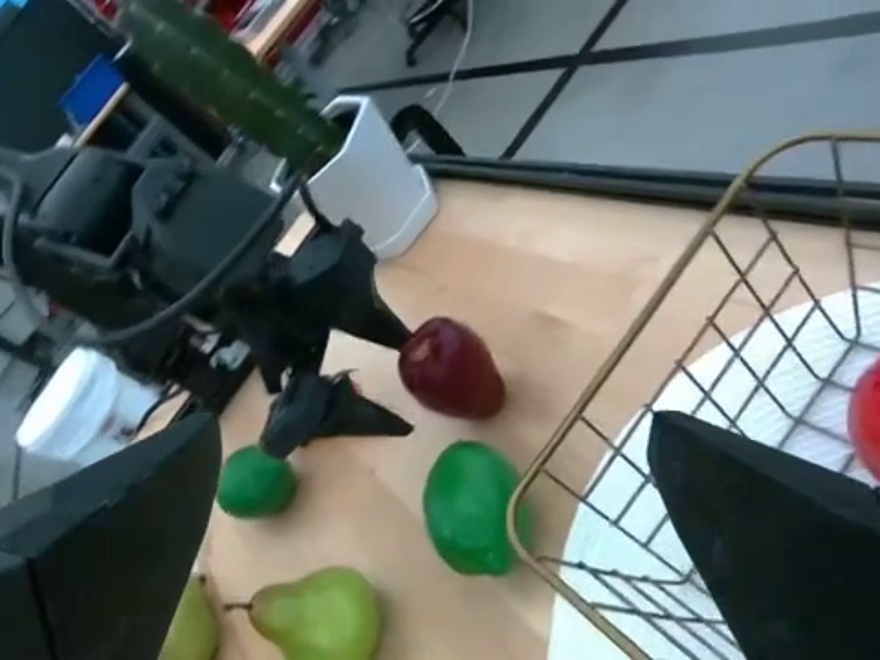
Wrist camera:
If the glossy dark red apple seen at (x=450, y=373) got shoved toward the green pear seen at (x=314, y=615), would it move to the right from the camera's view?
no
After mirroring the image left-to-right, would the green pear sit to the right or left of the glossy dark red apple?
right
